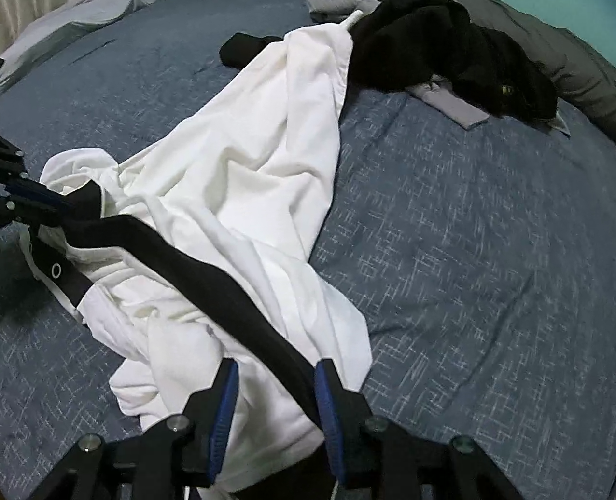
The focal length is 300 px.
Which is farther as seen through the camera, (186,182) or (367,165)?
(367,165)

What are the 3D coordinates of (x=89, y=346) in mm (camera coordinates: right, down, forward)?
(-148, 62, 153)

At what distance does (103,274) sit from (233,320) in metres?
0.107

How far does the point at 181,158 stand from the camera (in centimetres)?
23.9

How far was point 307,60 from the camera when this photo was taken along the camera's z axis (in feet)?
0.874

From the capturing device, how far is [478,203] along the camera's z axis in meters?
0.246

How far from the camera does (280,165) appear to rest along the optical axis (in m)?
0.235

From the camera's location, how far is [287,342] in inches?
5.18

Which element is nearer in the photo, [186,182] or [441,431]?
[441,431]

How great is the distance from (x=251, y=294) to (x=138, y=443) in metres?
0.093

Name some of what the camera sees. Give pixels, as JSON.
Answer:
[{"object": "dark grey duvet", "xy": [591, 72]}, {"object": "band", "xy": [189, 271]}]

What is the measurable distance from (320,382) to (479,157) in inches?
12.06

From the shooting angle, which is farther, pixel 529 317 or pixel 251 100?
pixel 251 100

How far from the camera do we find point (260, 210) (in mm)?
216

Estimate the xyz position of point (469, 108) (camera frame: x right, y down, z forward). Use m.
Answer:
(0.229, -0.204, 0.337)

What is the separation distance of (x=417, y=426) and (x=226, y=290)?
13.9 centimetres

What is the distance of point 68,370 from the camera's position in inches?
5.59

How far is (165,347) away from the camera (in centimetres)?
12.9
